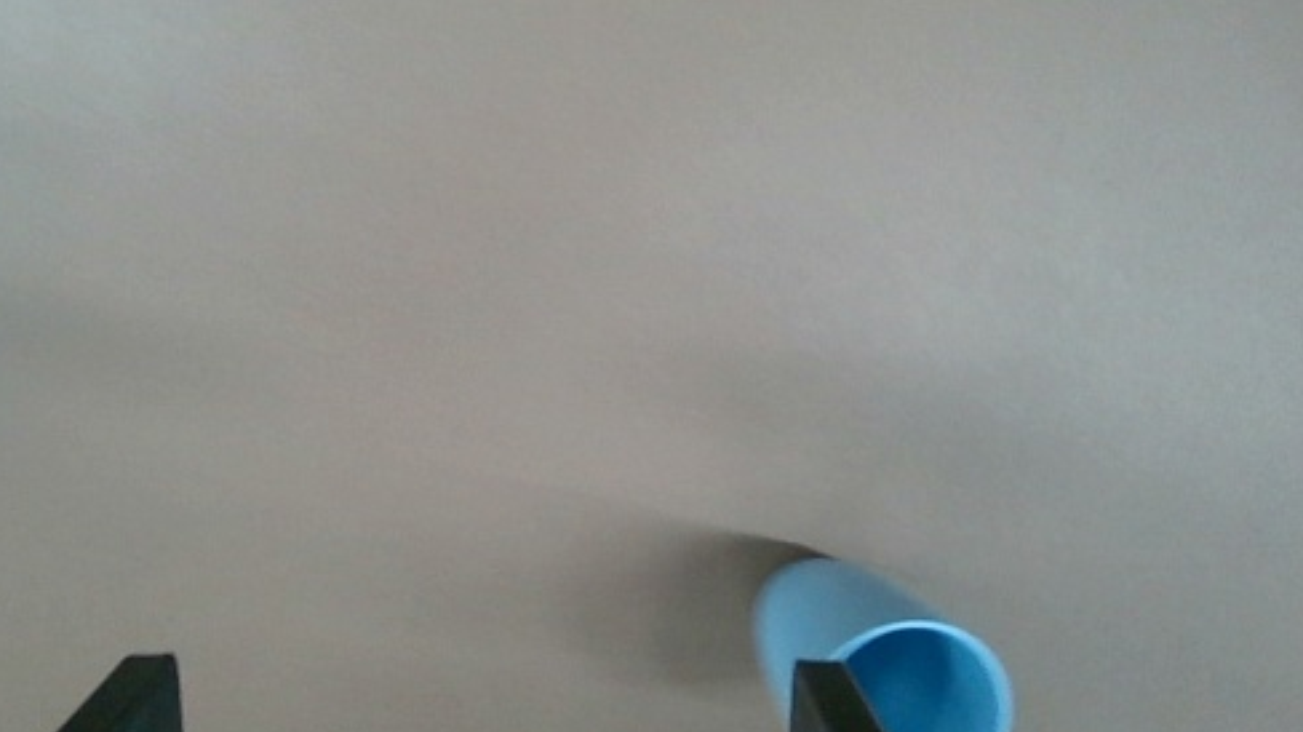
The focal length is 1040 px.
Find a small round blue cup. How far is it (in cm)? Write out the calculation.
Location: (935, 685)
Edges: (753, 612), (1011, 728)
Span in the image = sqrt((1011 - 753)**2 + (728 - 612)**2) = 283 px
Real span ~ 11.4 cm
Distance = focal length * real span / span in the image = 1040 * 11.4 / 283 = 41.9 cm
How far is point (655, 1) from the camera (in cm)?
43.0
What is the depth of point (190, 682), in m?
0.452
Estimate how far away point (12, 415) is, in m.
0.432
